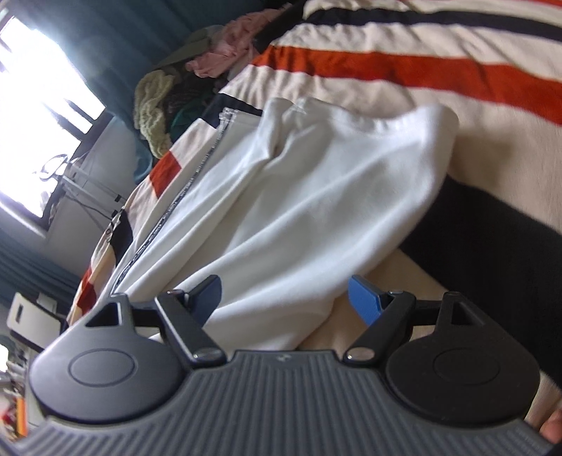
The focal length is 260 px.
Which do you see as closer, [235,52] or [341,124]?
[341,124]

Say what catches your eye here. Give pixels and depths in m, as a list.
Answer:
- striped bedspread (438,76): 0.258 m

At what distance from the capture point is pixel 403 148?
20.5cm

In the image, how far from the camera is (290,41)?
56.8 cm

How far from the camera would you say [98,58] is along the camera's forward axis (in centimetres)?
104.8

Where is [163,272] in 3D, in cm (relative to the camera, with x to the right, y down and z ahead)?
(-16.3, 7.1, 31.7)

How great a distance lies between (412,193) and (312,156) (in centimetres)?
13.9

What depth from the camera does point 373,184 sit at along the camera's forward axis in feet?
0.698

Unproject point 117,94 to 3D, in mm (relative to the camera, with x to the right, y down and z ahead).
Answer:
(-1025, -759, 1217)

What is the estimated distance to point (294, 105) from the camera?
325mm

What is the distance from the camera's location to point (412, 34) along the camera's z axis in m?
0.338

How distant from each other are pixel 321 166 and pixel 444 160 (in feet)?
0.456

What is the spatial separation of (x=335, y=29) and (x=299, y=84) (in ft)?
0.714

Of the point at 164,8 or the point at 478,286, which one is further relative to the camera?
the point at 164,8

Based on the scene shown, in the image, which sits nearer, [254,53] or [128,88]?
[254,53]

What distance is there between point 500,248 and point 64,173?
1871 millimetres

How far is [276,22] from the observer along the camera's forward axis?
3.140ft

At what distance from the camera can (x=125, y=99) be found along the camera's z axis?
4.122 ft
